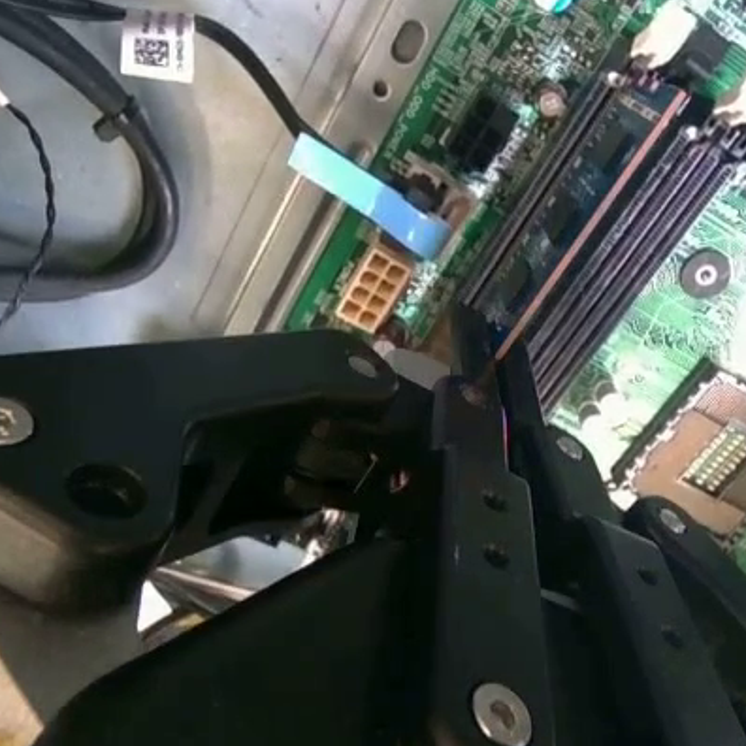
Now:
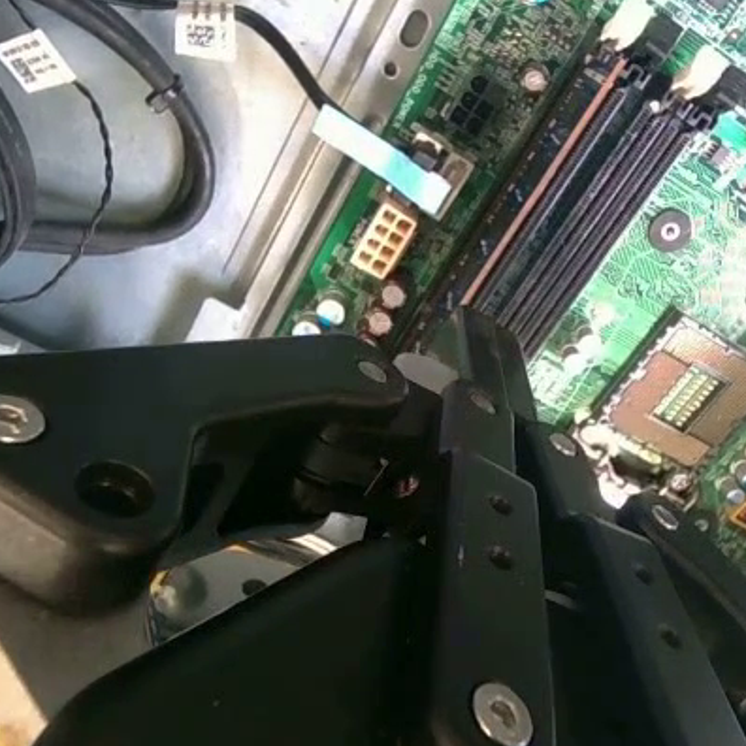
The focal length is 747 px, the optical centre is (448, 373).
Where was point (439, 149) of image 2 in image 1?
[438, 184]
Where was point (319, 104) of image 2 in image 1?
[295, 132]
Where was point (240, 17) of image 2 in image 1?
[202, 30]
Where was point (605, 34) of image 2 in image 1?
[637, 49]
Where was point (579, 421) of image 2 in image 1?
hidden
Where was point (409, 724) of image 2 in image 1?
on the gripper
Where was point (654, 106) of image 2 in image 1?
[691, 133]
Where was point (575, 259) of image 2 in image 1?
[596, 307]
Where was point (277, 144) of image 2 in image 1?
[252, 174]
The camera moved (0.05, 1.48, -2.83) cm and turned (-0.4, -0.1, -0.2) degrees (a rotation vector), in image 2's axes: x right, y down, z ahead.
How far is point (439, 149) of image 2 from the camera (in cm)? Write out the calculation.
Same point in image 1: (438, 184)
Lens distortion: small
With the camera's turn undone = (438, 184) rotated by (0.4, 0.1, 0.2) degrees = (440, 178)
Parallax in y = 178 - 149 = 29 px
Pixels from centre = 178 - 373 = -195 px
Depth = (focal length * move down - pixels from centre * move ahead) / parallax = (747 * 1.48 - (-195) * (-2.83)) / 29 = (1105.56 - 551.85) / 29 = 553.71 / 29 = 19.1 cm
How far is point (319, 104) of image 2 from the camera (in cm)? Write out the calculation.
Same point in image 1: (295, 132)
Lens distortion: small
With the camera's turn undone = (295, 132) rotated by (0.4, 0.1, 0.2) degrees = (297, 126)
Parallax in x = 297 - 319 = -22 px
Pixels from centre = 297 - 448 = -151 px
Depth = (focal length * move right - pixels from centre * move ahead) / parallax = (747 * 0.05 - (-151) * (-2.83)) / (-22) = (37.35 - 427.33) / (-22) = -389.98 / (-22) = 17.7 cm
